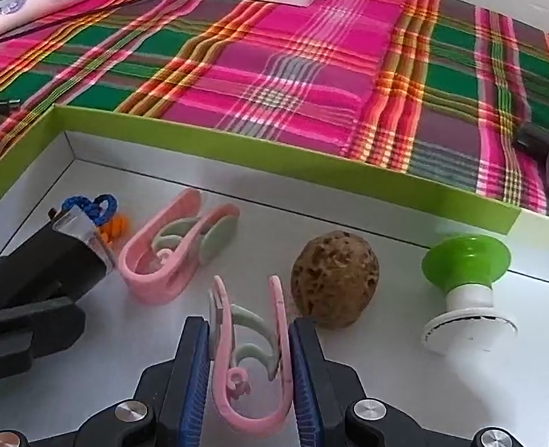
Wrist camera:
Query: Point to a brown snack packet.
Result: I can't spot any brown snack packet.
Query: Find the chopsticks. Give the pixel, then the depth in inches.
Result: I don't see any chopsticks in this image.
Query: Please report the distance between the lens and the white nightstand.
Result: There isn't a white nightstand in this view.
